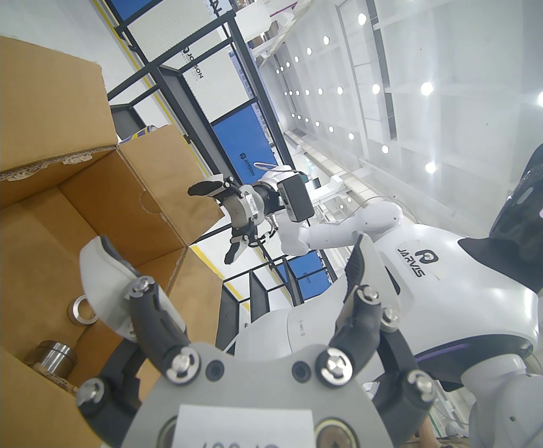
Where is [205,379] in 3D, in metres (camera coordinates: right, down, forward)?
(-0.016, 0.044, 0.057)

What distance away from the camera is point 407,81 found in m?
4.185

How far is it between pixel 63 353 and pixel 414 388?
1.166 feet

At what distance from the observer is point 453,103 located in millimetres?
3691

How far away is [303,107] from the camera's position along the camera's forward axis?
7.217 m

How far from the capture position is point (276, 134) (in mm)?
973

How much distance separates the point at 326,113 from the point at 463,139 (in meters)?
4.044

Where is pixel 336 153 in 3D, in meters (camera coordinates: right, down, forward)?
(2.634, -2.515, 6.885)

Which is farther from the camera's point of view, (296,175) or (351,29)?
(351,29)

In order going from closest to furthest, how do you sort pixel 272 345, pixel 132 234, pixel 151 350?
pixel 151 350, pixel 132 234, pixel 272 345

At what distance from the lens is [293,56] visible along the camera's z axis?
6383mm

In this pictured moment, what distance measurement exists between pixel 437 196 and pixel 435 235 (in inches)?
231.22

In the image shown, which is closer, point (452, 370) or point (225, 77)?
point (452, 370)

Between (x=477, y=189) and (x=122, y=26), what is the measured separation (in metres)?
6.335

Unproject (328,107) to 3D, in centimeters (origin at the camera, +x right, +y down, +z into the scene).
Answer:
(224.5, -392.2, 652.6)

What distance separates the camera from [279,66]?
670.4 centimetres

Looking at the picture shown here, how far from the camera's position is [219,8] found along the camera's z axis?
214.5cm

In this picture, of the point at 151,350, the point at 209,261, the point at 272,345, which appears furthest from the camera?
the point at 209,261

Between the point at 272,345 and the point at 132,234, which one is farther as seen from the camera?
the point at 272,345

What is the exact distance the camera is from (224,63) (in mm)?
2280

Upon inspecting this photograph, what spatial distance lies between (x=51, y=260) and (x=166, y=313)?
0.365m

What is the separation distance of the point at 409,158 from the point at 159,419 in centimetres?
637.5

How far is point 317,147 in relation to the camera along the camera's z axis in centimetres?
725.2
